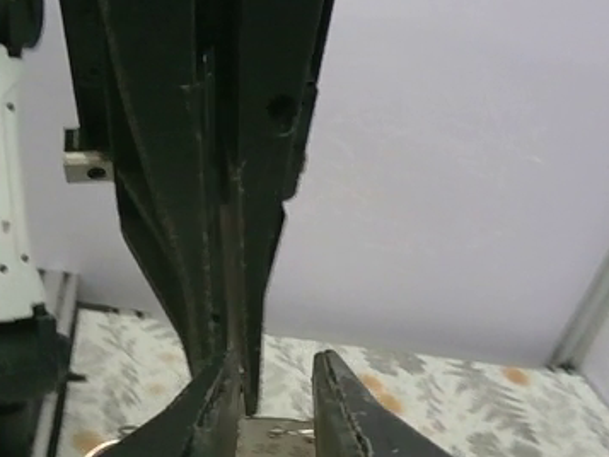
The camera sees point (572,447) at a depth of 31.4 inches.
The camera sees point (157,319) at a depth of 31.3 inches.
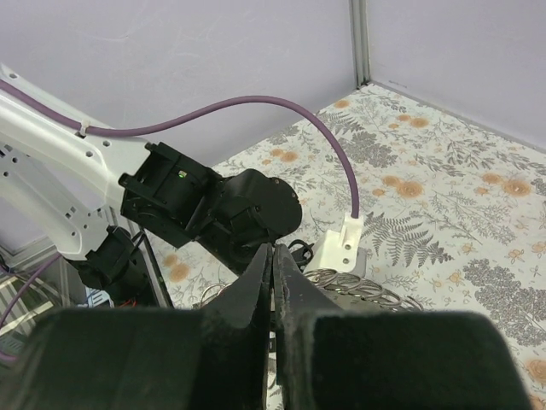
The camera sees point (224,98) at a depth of 32.0 inches.
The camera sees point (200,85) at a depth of 30.2 inches.
